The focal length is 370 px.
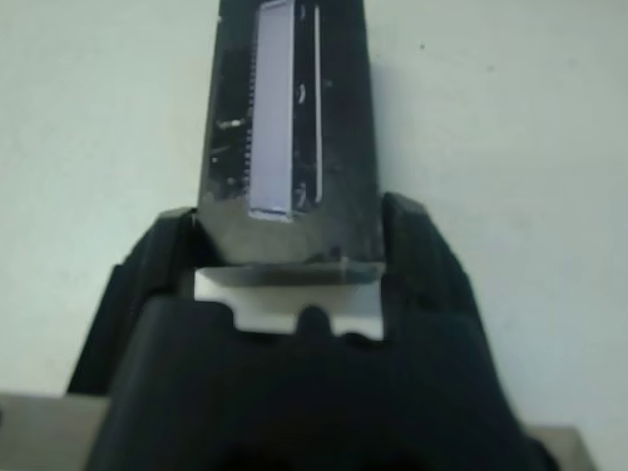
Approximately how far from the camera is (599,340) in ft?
0.420

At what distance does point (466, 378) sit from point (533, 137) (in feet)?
0.482

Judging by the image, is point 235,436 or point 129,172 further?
point 129,172

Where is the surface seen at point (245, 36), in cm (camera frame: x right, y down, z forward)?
(-2.4, -6.8, 12.6)

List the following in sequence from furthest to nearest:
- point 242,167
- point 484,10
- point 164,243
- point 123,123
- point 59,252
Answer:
1. point 484,10
2. point 123,123
3. point 59,252
4. point 242,167
5. point 164,243

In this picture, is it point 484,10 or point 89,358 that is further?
point 484,10

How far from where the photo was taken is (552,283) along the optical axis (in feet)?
0.446

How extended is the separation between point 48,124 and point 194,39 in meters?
0.083

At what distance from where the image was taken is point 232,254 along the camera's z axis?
0.323ft

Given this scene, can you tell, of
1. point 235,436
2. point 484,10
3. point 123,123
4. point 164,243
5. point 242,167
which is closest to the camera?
point 235,436

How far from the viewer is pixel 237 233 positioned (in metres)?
0.101

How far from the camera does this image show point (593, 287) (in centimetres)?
13.6

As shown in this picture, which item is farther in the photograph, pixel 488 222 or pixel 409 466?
pixel 488 222

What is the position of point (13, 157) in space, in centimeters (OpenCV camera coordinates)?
(-13.3, -3.5, 15.4)

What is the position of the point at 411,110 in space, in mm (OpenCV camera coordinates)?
(44, -56, 170)

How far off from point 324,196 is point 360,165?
0.013 meters

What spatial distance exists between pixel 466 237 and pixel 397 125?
0.058 m

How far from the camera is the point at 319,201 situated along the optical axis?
0.102m

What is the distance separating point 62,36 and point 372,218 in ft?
0.663

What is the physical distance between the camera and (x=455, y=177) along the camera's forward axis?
0.506ft

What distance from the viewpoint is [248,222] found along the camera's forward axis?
0.101 meters

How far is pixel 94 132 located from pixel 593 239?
209mm

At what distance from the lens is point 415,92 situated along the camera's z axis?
0.175 m
